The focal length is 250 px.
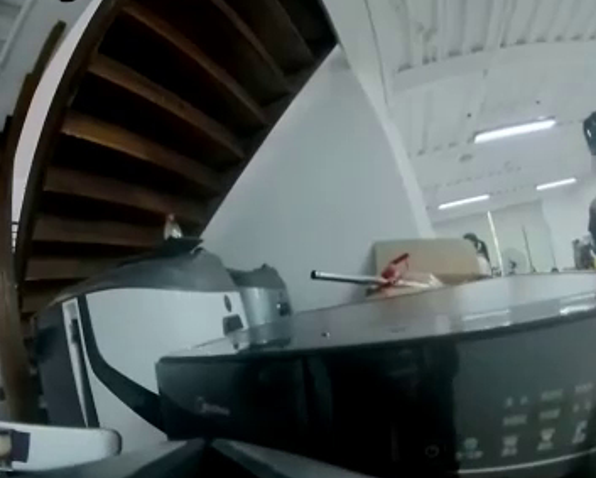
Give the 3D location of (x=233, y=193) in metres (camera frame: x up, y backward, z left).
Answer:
(0.351, -1.908, 0.459)

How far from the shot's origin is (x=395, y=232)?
1644 millimetres

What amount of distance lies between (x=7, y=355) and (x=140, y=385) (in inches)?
44.77

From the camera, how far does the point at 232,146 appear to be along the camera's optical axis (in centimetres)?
171.1

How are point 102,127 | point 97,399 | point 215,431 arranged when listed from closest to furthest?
1. point 215,431
2. point 97,399
3. point 102,127

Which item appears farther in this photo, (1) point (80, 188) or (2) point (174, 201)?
(2) point (174, 201)

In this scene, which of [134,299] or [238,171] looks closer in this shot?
[134,299]

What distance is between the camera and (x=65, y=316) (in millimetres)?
461

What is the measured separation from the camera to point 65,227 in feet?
3.32

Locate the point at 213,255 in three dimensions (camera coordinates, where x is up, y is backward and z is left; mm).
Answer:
(-45, -748, 251)

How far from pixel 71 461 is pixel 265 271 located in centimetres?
128.9

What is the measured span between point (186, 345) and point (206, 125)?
1374 millimetres

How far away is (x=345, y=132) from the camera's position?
5.841 feet

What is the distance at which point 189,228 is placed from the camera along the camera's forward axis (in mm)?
1885

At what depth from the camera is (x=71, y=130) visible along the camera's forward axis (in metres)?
0.82

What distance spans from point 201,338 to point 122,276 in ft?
0.82

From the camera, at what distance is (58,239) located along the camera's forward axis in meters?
0.96

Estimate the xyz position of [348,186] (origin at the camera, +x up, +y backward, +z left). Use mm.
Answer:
(333, -1735, -323)

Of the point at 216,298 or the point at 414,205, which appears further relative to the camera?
the point at 414,205

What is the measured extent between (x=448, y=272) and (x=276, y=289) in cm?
91.8

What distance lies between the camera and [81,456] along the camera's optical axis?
0.08m

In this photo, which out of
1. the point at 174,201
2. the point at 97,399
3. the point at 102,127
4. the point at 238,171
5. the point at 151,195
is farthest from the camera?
the point at 238,171

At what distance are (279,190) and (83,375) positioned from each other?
5.298 feet
